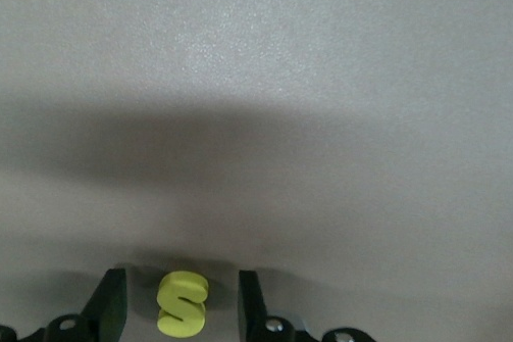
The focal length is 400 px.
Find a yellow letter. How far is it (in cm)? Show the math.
Location: (182, 290)
Opposite edges: (177, 337), (185, 271)
Size in the image = √((185 − 177)² + (337 − 271)²) = 66 px
Real size ≈ 2.7 cm
Distance = focal length × real size ÷ size in the image = 400 × 2.7 ÷ 66 = 16.4 cm
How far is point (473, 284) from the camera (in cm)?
16.1
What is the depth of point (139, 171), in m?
0.156
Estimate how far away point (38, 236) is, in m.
0.160
